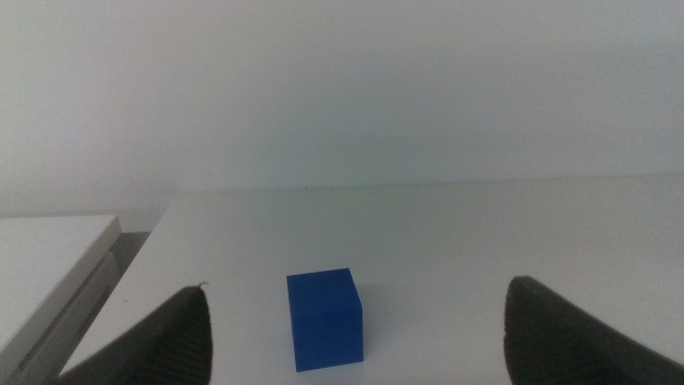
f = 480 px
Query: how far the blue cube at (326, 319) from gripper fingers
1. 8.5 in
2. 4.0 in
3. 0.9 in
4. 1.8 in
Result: 1
